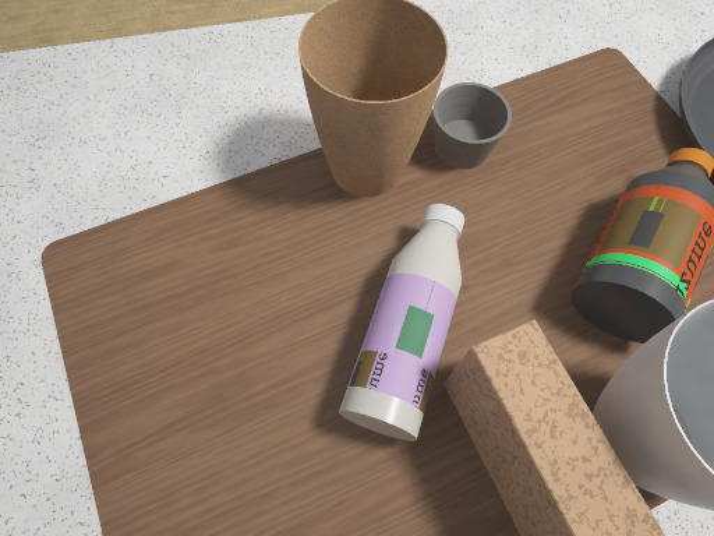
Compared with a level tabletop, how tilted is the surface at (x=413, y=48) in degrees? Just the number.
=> 85
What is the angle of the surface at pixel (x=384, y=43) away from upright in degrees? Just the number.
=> 6
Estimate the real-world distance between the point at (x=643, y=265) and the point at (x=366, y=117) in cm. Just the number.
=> 19.3
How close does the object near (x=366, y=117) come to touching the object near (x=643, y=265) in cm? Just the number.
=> 14.4
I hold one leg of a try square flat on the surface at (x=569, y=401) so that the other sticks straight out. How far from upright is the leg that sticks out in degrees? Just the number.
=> 0
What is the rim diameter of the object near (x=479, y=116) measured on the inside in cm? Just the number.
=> 5.4
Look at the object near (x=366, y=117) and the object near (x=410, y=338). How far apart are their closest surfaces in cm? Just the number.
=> 3.5
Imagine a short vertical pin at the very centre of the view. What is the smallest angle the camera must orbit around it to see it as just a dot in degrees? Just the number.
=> 25
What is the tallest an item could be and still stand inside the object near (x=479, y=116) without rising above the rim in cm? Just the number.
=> 3.4
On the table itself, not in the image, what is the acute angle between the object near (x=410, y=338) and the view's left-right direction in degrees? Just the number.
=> 71
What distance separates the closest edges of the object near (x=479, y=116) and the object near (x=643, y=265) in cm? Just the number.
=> 9.6
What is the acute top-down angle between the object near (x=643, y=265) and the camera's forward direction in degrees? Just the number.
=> 31
